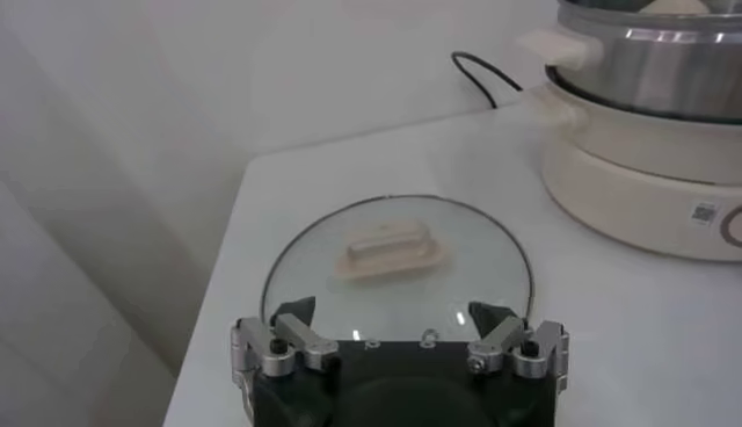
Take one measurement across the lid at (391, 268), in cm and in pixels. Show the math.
True span ≈ 28.3 cm
Opposite edges: (273, 268), (529, 268)
Apparent span = 529 - 273 = 256 px
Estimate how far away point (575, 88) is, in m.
0.367
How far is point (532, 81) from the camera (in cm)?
67.6
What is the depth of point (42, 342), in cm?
51.6
